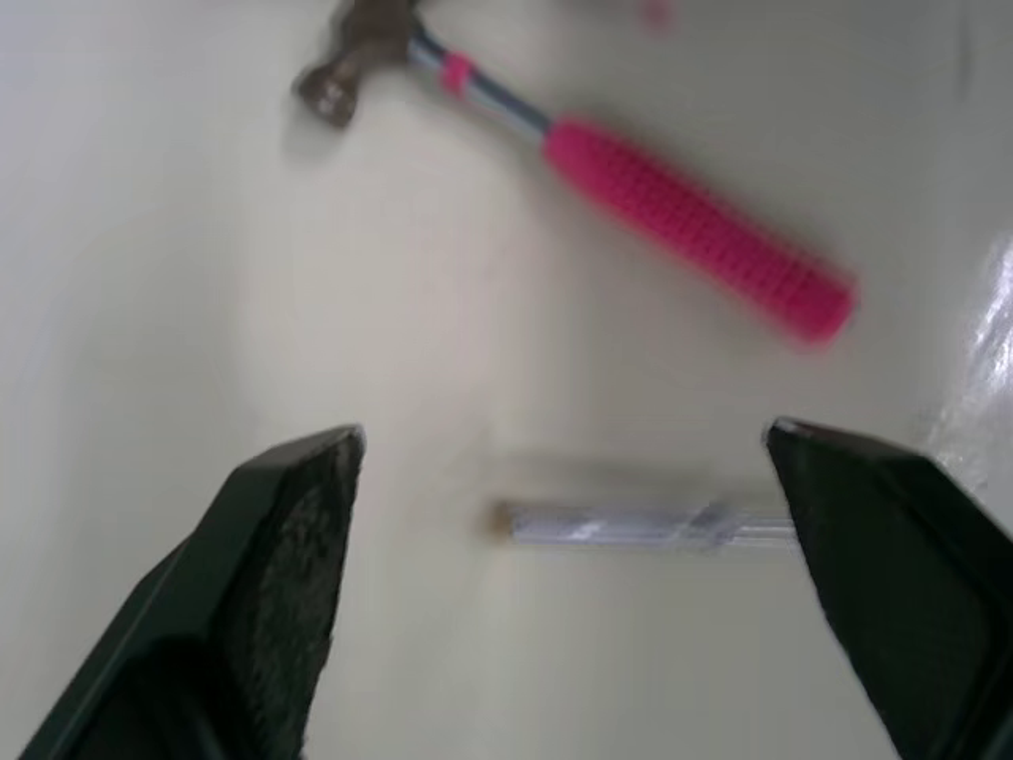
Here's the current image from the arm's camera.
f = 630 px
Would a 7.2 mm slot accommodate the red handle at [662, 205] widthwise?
no

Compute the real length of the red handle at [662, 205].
96 mm

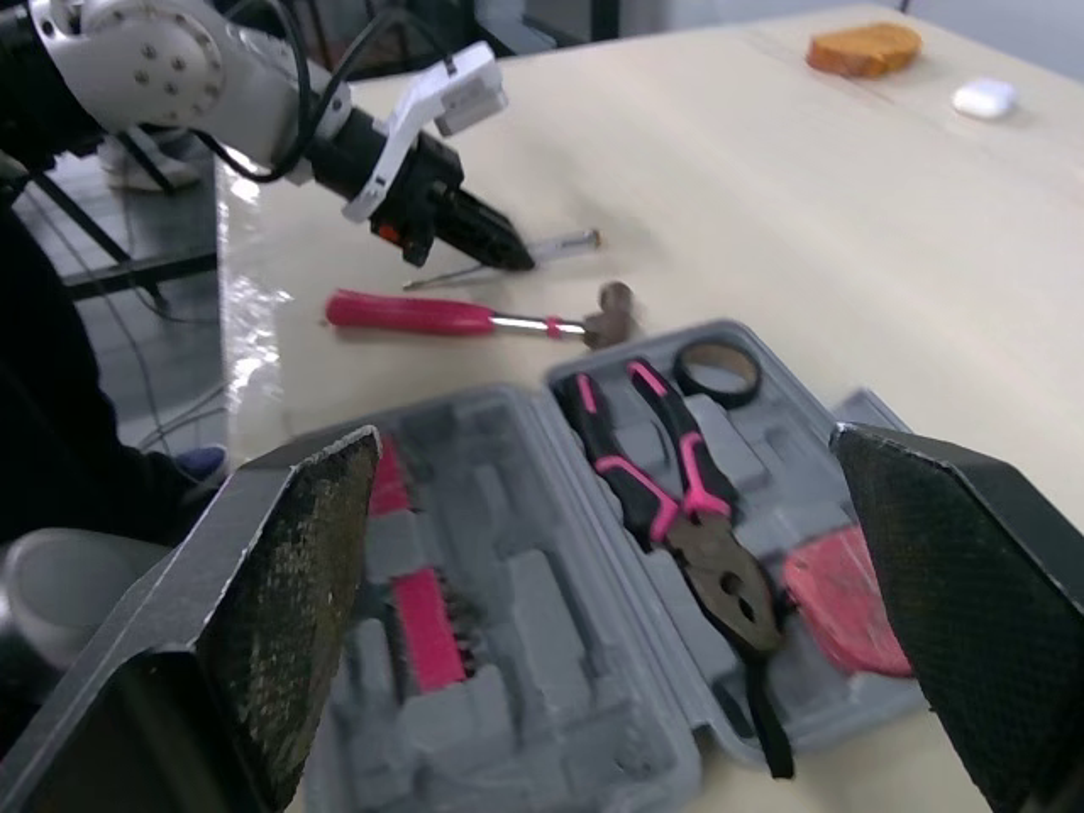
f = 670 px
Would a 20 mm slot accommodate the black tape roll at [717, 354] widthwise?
no

